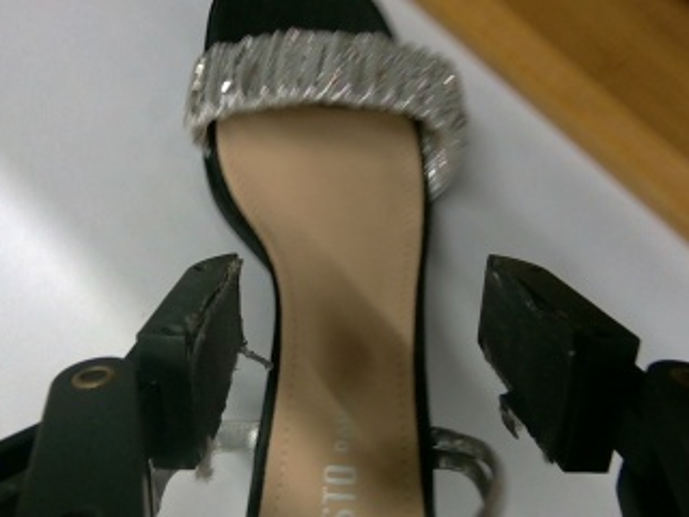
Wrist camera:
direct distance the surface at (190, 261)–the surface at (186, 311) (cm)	11.4
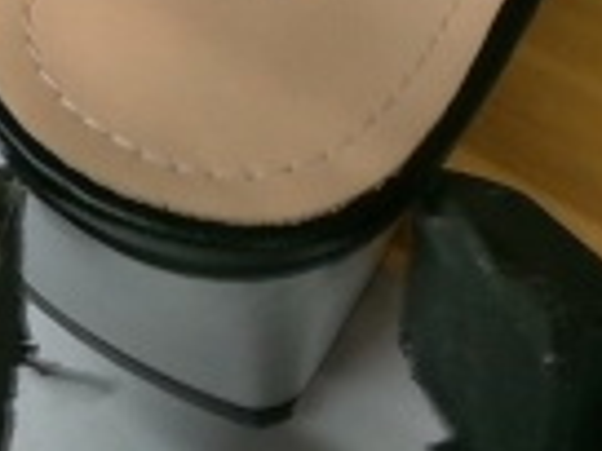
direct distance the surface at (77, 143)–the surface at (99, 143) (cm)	0.2
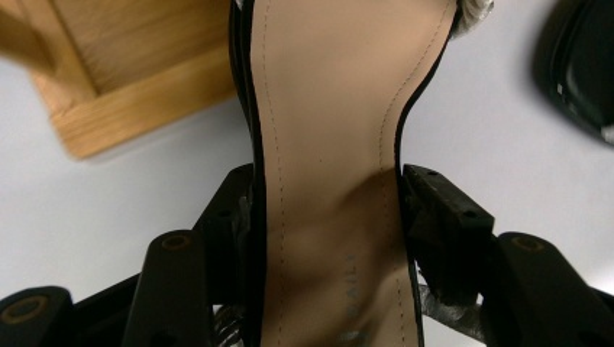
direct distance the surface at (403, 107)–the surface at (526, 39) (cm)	12.9
